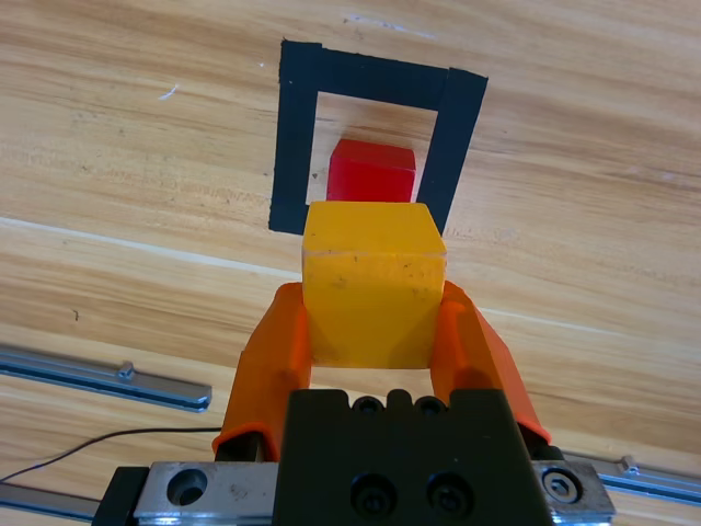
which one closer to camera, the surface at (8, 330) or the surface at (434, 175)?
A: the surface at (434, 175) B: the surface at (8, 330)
A
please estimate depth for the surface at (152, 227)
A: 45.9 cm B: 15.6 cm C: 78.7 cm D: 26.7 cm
D
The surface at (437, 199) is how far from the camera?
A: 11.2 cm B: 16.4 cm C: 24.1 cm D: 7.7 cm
C
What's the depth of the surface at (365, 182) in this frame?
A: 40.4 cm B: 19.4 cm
B
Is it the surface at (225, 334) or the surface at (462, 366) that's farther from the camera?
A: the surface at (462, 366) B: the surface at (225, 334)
B
